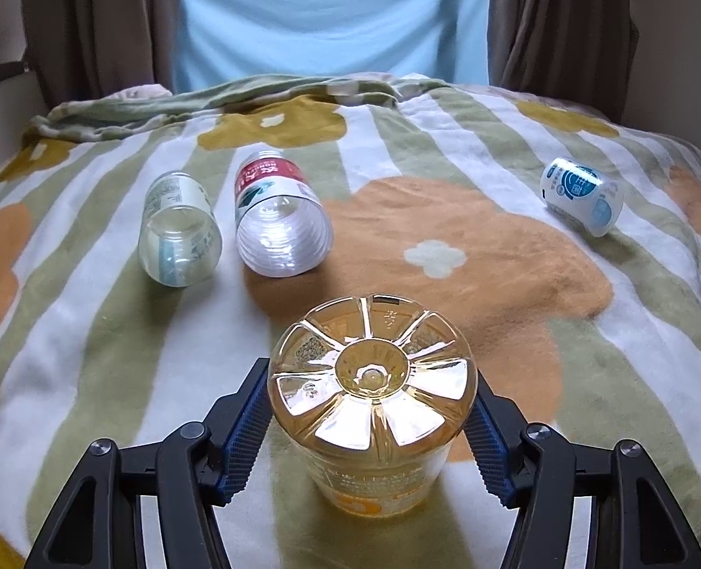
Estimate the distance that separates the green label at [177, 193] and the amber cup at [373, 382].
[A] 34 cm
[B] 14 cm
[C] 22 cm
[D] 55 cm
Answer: C
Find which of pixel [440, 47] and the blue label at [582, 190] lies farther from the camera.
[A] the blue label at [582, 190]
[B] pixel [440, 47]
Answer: B
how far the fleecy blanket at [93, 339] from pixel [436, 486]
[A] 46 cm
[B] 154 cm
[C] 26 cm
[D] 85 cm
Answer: C
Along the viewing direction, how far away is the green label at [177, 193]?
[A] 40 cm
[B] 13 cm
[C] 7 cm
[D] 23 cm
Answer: D
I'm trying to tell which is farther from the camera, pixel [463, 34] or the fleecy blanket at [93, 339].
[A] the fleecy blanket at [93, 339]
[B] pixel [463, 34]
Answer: B
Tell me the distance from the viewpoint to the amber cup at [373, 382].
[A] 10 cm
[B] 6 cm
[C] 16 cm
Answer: A
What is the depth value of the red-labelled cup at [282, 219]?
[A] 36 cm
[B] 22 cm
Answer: B
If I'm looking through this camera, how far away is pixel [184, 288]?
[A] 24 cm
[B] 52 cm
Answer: A
